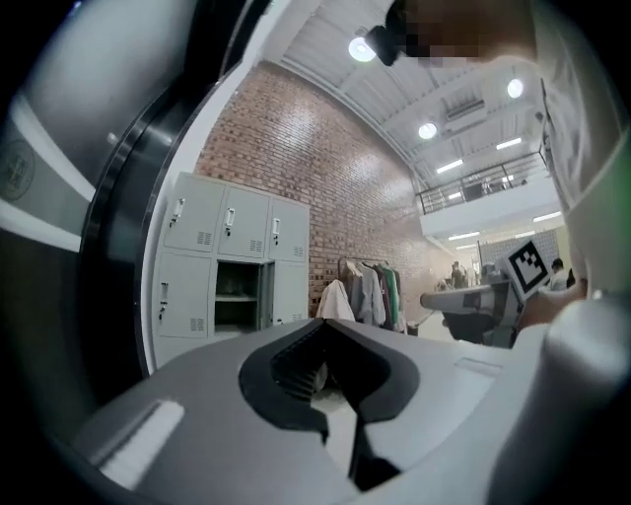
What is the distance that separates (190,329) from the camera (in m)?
0.565

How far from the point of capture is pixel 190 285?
0.604m

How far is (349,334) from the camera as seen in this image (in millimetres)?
75

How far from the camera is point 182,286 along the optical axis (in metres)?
0.579
